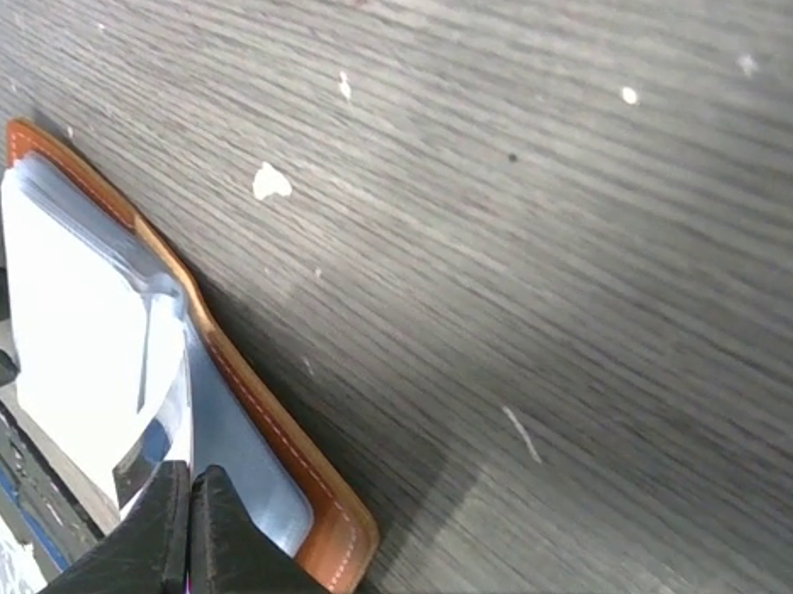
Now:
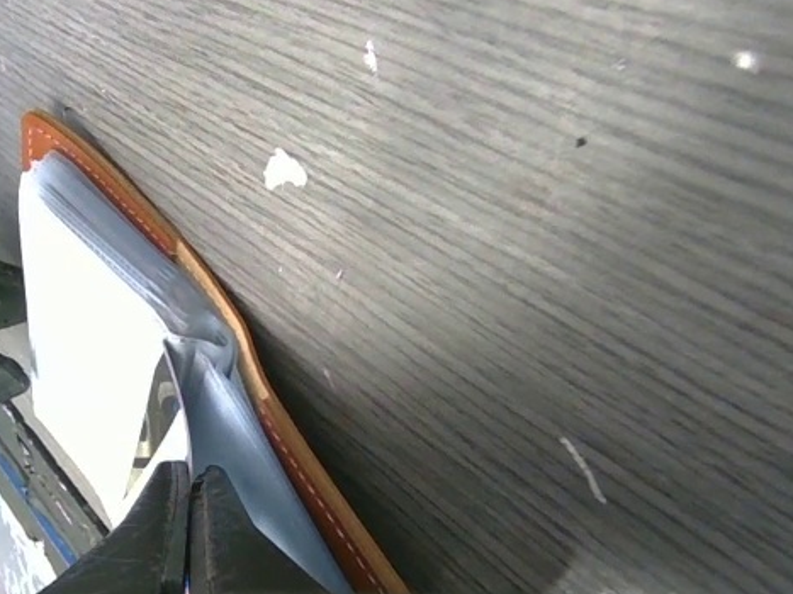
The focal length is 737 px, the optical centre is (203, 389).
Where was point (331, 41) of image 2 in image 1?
[312, 72]
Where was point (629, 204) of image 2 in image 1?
[549, 208]
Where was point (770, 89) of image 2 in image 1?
[647, 117]
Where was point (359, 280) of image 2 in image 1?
[334, 277]
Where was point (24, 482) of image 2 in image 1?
[15, 486]
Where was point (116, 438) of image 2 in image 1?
[113, 429]
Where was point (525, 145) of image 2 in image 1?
[469, 160]
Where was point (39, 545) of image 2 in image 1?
[28, 548]
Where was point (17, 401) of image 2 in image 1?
[8, 399]
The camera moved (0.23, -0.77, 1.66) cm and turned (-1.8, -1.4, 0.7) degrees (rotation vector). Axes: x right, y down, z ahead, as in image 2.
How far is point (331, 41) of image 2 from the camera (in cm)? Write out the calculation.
In image 1: (312, 72)
Lens distortion: small
Corrected for the turn = (312, 72) rotated by (1.8, 1.4, -0.7) degrees = (328, 41)
Disparity in x = 328 - 331 = -3 px, too small to triangulate
Depth by eye ~ 10.2 cm
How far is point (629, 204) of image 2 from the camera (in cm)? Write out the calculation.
In image 1: (549, 208)
Lens distortion: small
Corrected for the turn = (549, 208) rotated by (1.8, 1.4, -0.7) degrees = (572, 176)
Disparity in x = 572 - 629 = -57 px
Pixels from centre = 572 - 203 = 369 px
Depth = (focal length * move right - pixels from centre * move ahead) / disparity = (737 * 0.23 - 369 * 1.66) / (-57) = (169.51 - 612.54) / (-57) = -443.03 / (-57) = 7.8 cm
